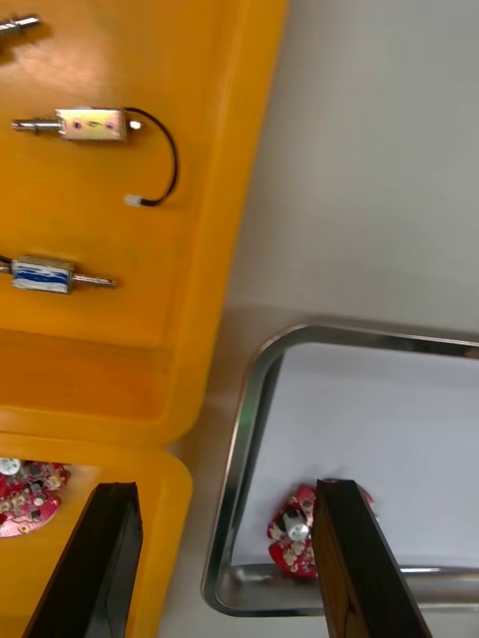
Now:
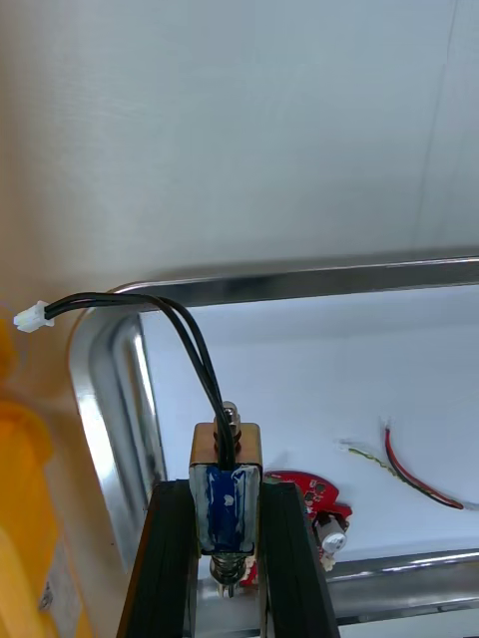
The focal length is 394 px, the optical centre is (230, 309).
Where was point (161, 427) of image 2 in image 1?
[265, 432]
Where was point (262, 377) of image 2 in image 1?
[349, 406]
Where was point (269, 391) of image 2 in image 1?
[350, 417]
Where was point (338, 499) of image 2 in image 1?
[368, 511]
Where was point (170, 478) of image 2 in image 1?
[255, 474]
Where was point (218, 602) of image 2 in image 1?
[257, 586]
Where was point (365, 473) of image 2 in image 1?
[394, 492]
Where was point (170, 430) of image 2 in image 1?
[270, 435]
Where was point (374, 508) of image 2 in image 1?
[391, 522]
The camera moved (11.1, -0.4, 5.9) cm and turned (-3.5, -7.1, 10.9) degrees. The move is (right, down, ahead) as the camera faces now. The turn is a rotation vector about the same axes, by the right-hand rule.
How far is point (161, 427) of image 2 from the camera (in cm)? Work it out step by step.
In image 1: (265, 432)
Lens distortion: small
Corrected for the turn = (265, 432) rotated by (3.5, 7.1, -10.9) degrees = (334, 395)
Shift in x = 334 - 161 = 173 px
Pixels from centre = 334 - 230 = 104 px
Depth = (focal length * move right - pixels from centre * move ahead) / shift = (394 * 11.1 - 104 * 5.9) / 173 = (4373.4 - 613.6) / 173 = 3759.8 / 173 = 21.7 cm
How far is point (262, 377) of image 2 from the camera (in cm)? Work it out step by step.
In image 1: (349, 406)
Lens distortion: small
Corrected for the turn = (349, 406) rotated by (3.5, 7.1, -10.9) degrees = (418, 355)
Shift in x = 418 - 262 = 156 px
Pixels from centre = 418 - 230 = 188 px
Depth = (focal length * move right - pixels from centre * move ahead) / shift = (394 * 11.1 - 188 * 5.9) / 156 = (4373.4 - 1109.2) / 156 = 3264.2 / 156 = 20.9 cm
